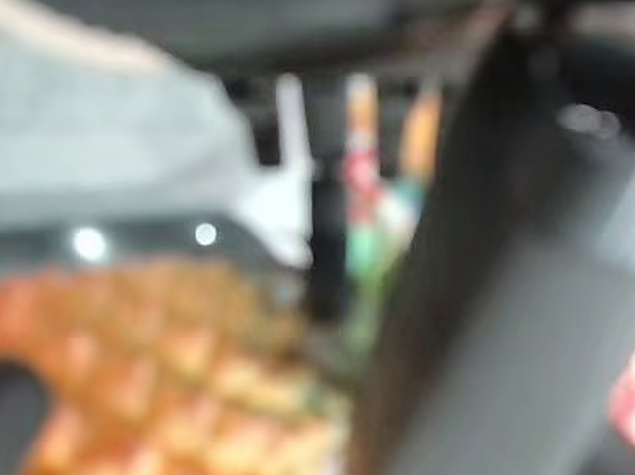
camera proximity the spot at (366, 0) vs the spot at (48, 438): The spot at (366, 0).
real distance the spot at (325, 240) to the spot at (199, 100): 0.538 meters.
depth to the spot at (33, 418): 0.101 meters.
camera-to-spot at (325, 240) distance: 0.142 meters.
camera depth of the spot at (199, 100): 0.631 meters.
